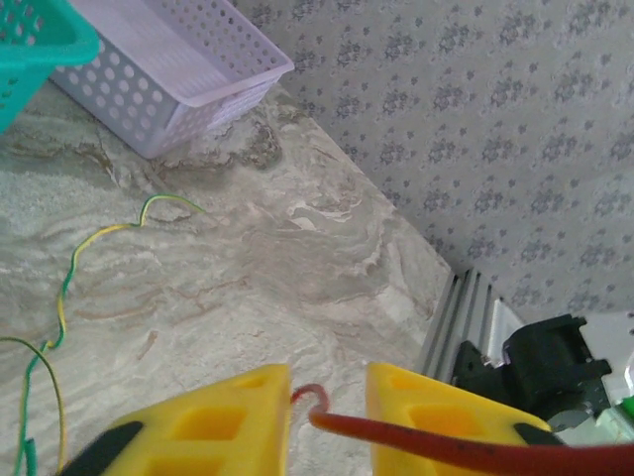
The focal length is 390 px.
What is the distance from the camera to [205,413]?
0.071 metres

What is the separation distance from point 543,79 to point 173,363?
23.87 inches

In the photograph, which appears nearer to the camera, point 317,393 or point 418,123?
point 317,393

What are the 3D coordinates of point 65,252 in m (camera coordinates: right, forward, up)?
(-0.177, 0.267, -0.009)

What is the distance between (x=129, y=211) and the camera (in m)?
0.319

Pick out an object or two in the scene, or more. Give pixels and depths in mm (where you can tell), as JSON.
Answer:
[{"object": "red strand", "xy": [396, 434]}, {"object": "table", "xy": [297, 248], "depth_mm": 425}]

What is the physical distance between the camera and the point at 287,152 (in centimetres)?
53.5

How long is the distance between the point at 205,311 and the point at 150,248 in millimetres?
68

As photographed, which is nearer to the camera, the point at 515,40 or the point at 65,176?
the point at 65,176

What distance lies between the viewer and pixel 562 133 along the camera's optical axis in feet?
1.884

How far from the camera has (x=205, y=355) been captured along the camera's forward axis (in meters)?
0.286

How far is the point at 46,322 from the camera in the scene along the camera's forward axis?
234 millimetres

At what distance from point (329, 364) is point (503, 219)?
1.474ft

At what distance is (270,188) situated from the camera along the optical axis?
460 millimetres

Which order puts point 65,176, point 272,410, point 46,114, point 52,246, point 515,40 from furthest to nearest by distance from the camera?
point 515,40
point 46,114
point 65,176
point 52,246
point 272,410

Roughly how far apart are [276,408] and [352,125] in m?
0.678

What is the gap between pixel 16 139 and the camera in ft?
0.963

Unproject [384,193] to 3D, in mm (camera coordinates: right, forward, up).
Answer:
(118, 729, 84)
